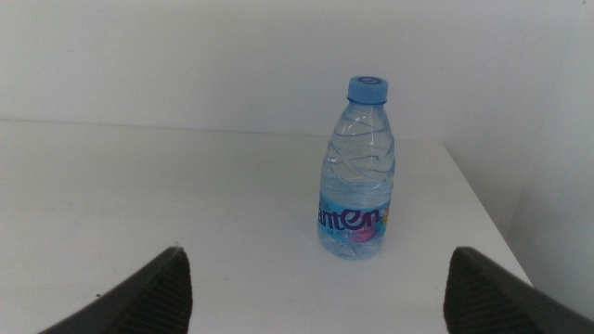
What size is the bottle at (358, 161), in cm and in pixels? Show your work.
True size ≈ 16.7 cm
Edges: (347, 258), (368, 77)
Size in pixels = √((368 - 347)² + (258 - 77)²) = 182 px
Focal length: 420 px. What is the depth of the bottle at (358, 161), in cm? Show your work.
Distance from the camera = focal length × true size / size in pixels = 420 × 16.7 / 182 = 38.5 cm
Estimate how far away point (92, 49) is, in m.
0.59
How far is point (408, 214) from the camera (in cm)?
47.7
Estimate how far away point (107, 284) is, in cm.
35.8
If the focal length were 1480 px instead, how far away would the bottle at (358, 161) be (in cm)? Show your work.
Distance from the camera = focal length × true size / size in pixels = 1480 × 16.7 / 182 = 135.8 cm
